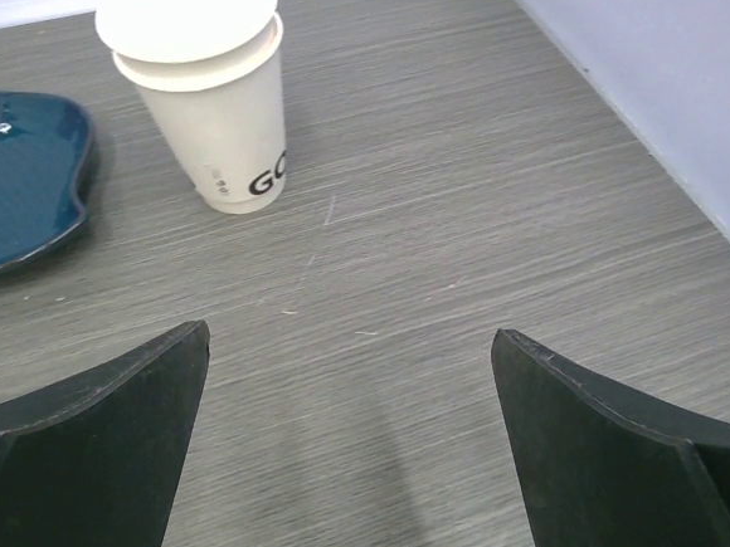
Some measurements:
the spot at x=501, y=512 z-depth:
231 millimeters.
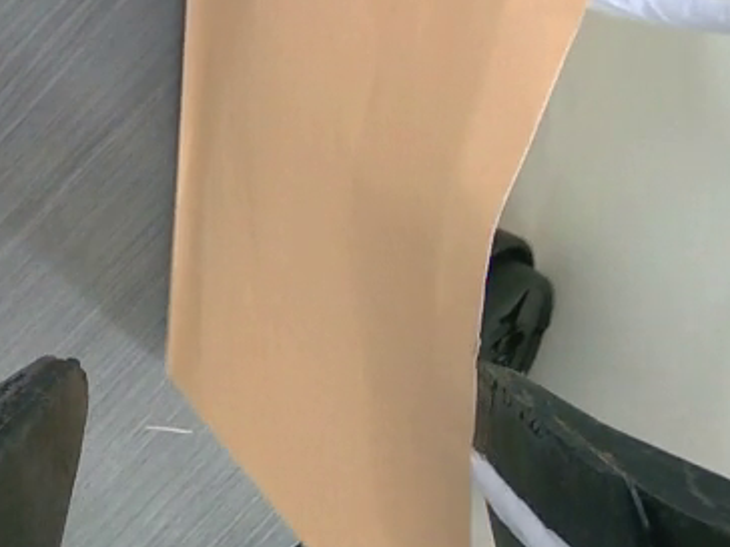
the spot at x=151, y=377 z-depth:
394 millimeters.
